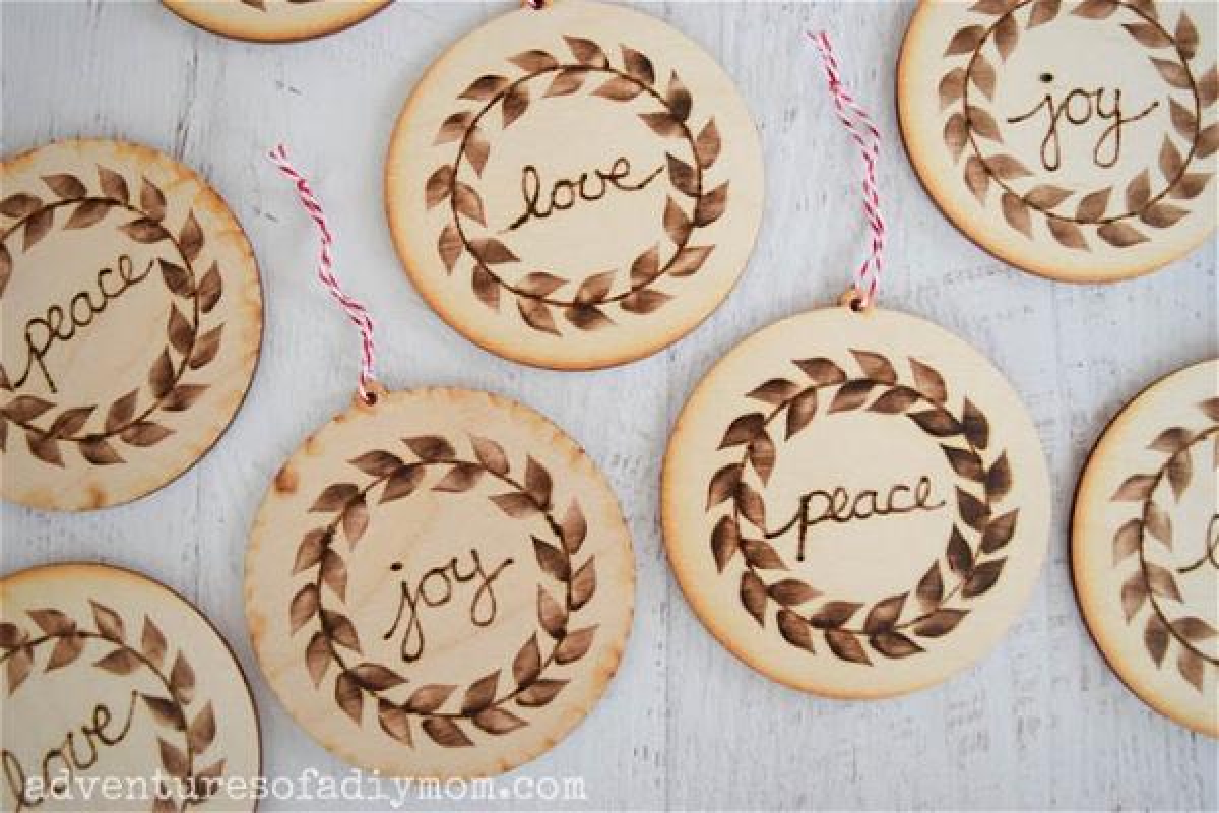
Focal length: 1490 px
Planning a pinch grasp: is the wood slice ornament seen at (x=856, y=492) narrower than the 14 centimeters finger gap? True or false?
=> true
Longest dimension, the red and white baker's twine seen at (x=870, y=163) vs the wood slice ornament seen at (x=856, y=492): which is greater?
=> the wood slice ornament
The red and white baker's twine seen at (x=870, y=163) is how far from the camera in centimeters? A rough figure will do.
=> 35 centimeters
